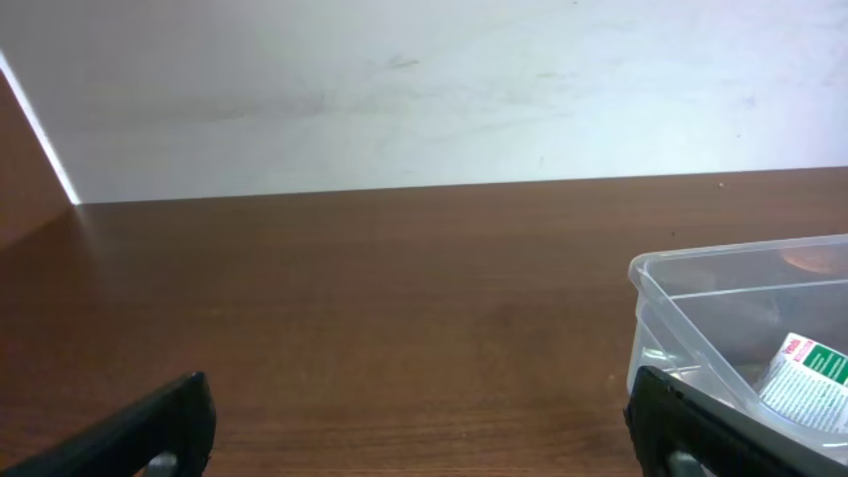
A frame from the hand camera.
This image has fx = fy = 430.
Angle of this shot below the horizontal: 30 degrees
